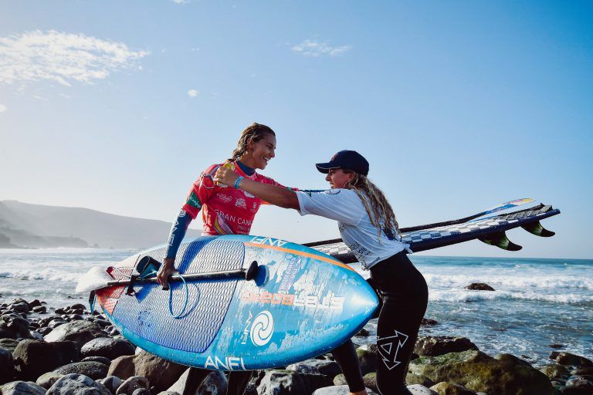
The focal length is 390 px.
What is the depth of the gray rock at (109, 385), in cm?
409.0
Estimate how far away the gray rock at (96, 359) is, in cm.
513.7
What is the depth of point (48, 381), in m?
3.953
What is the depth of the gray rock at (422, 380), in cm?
506.6
